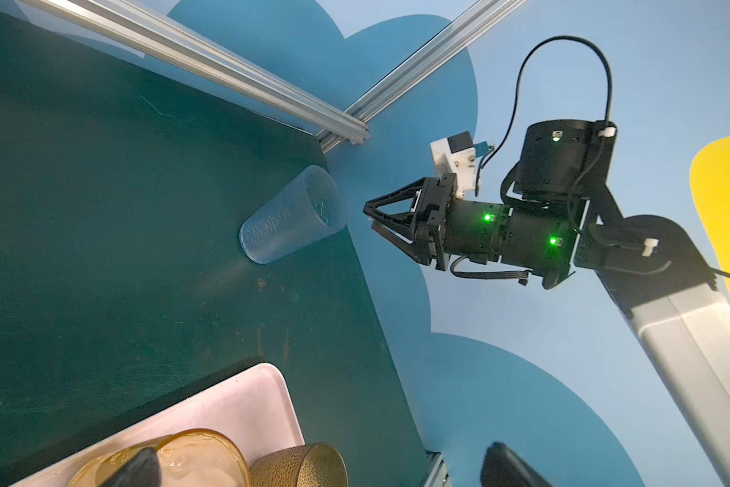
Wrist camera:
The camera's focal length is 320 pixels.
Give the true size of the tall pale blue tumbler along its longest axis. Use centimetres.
14.9 centimetres.
